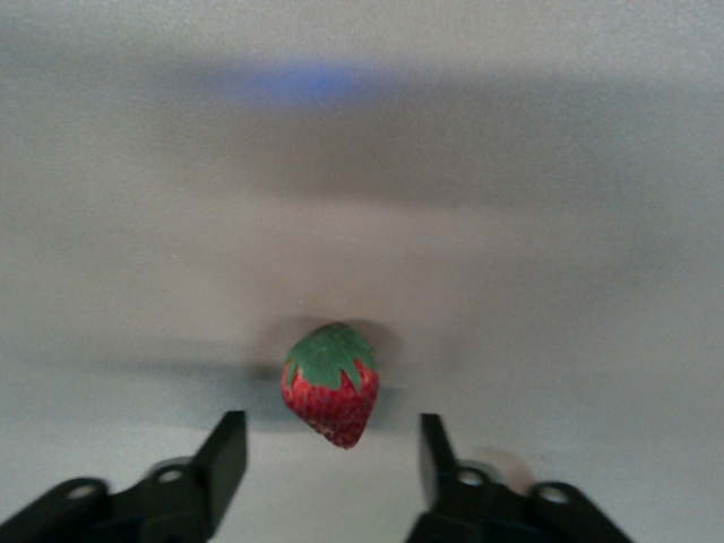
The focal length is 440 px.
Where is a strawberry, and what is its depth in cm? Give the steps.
Location: (330, 381)
Edge pixels: (305, 421), (365, 340)
Apparent size = sqrt((365 - 305)^2 + (421 - 340)^2) = 101 px
Real size ≈ 3.1 cm
Depth = focal length * real size / apparent size = 440 * 3.1 / 101 = 13.5 cm
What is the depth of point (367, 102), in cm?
11.4
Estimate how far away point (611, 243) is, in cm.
13.6
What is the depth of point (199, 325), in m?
0.145
